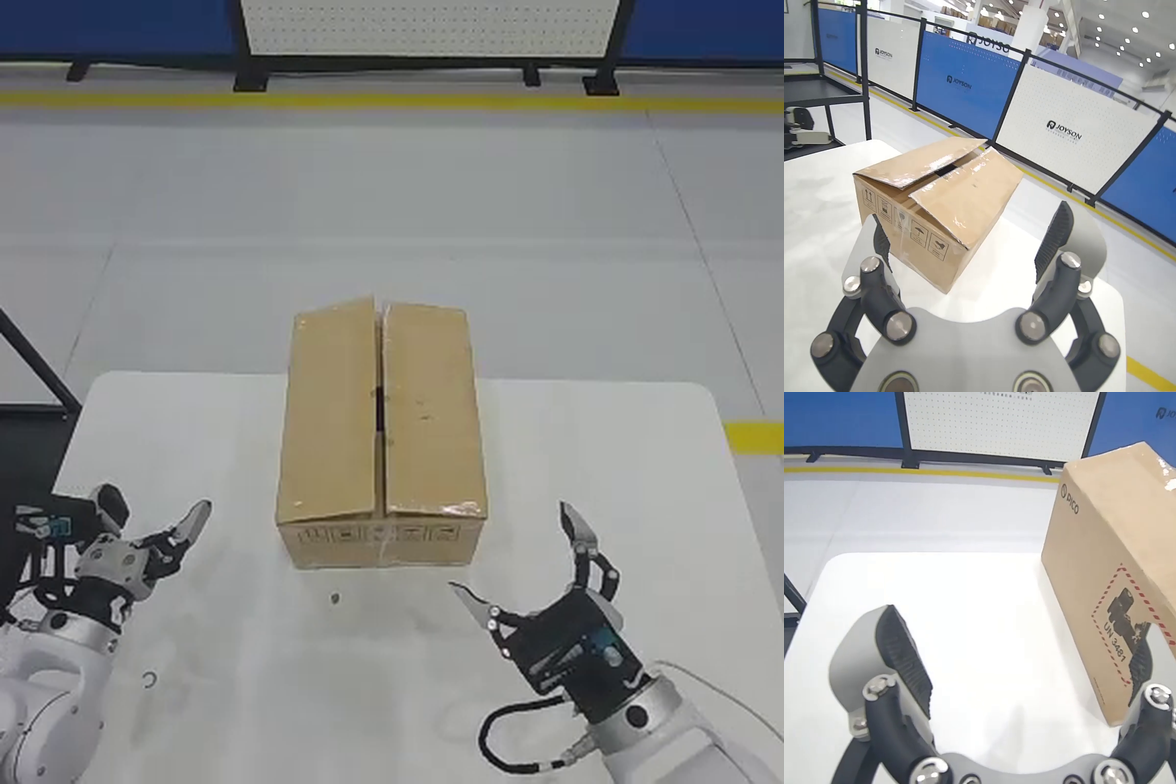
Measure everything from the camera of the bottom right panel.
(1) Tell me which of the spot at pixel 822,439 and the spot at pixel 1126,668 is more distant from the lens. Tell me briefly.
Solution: The spot at pixel 822,439 is deeper.
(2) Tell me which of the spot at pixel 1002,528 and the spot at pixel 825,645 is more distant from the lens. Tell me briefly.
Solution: The spot at pixel 1002,528 is deeper.
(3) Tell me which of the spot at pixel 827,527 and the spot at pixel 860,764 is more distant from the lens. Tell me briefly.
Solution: The spot at pixel 827,527 is deeper.
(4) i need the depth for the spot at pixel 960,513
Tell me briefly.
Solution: Maybe 1.78 metres.
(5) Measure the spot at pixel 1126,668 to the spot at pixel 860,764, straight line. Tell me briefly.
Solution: Just about 0.23 metres.
